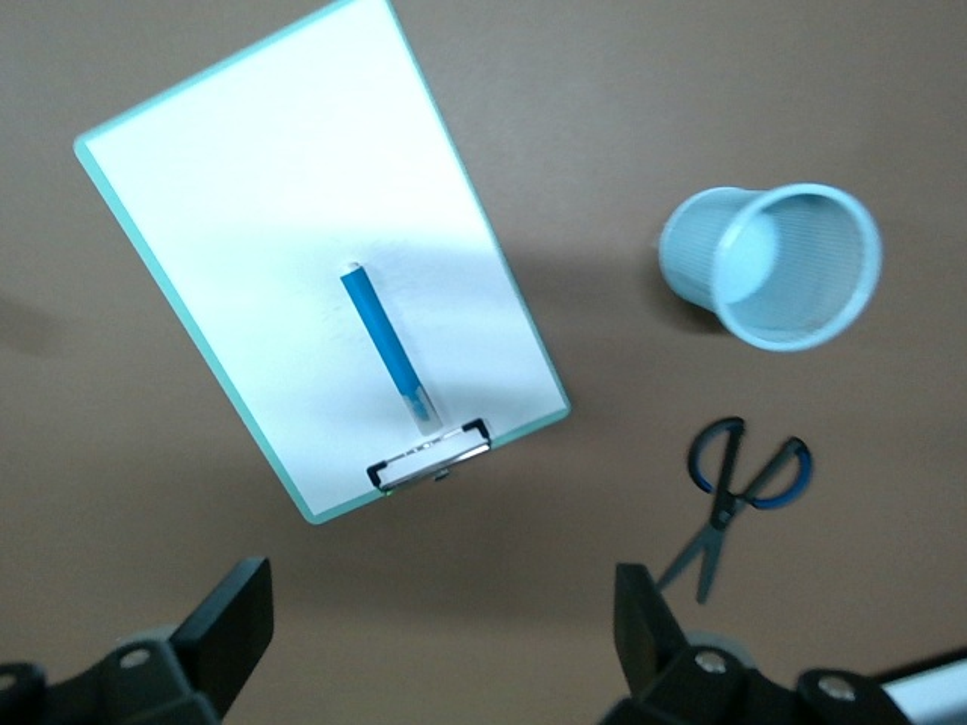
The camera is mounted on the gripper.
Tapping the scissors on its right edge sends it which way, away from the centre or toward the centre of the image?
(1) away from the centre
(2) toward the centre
(2)
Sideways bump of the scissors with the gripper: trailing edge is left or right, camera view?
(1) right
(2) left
(2)
